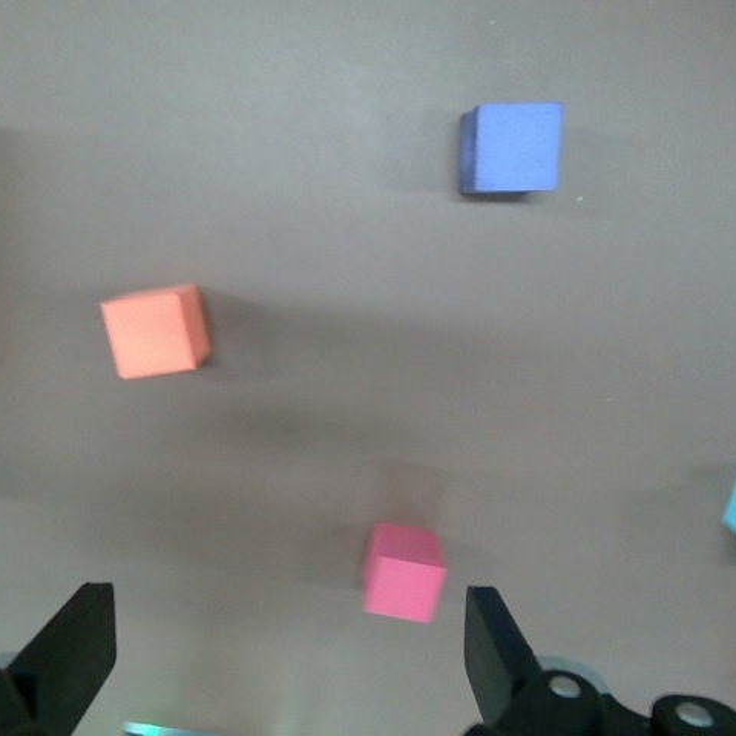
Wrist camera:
How far ahead of your fingertips is the red cube, counting only the way the gripper faces? Tell me briefly.
About 34.3 cm.
Sideways, where's the red cube compared to the fingertips? Tell me briefly.
My estimate is 7.6 cm to the right.
